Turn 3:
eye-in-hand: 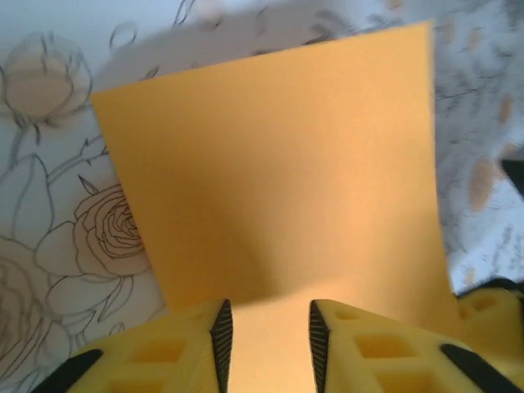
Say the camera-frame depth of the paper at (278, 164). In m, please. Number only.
0.102

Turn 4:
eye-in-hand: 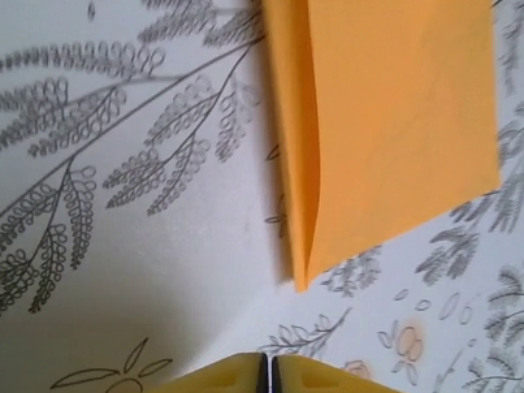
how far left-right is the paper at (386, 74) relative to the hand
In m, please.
right: 0.031

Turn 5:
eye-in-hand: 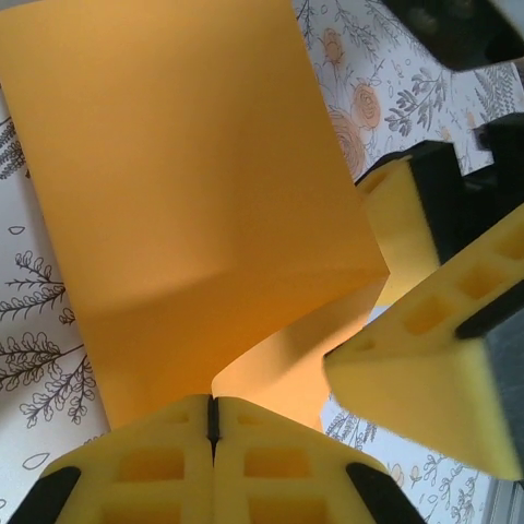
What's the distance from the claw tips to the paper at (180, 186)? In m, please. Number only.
0.067

